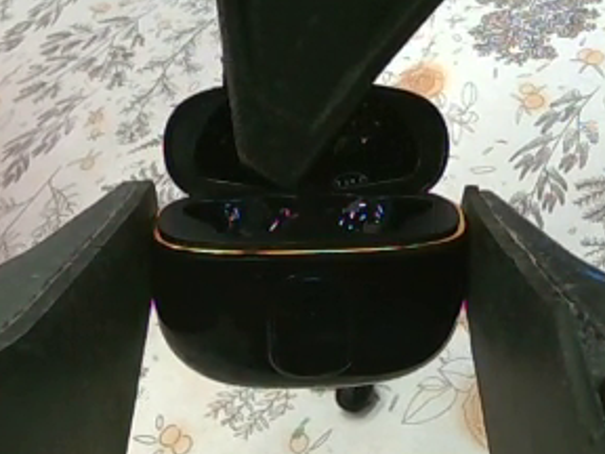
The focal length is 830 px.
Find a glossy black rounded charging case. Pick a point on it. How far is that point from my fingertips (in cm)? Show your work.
Where the fingertips would meet: at (309, 206), depth ≈ 14.9 cm
Glossy black rounded charging case: at (326, 282), depth ≈ 13.0 cm
Forward = object depth - fingertip depth = 13.0 - 14.9 = -1.9 cm
Right of the fingertips ≈ 0.3 cm
Down from the fingertips ≈ 1.0 cm
Total distance = sqrt(forward^2 + right^2 + down^2) = sqrt((-1.9)^2 + 0.3^2 + 1.0^2) = 2.2 cm
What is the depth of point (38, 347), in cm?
8.4
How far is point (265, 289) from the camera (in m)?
0.13
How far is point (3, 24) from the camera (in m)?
0.65
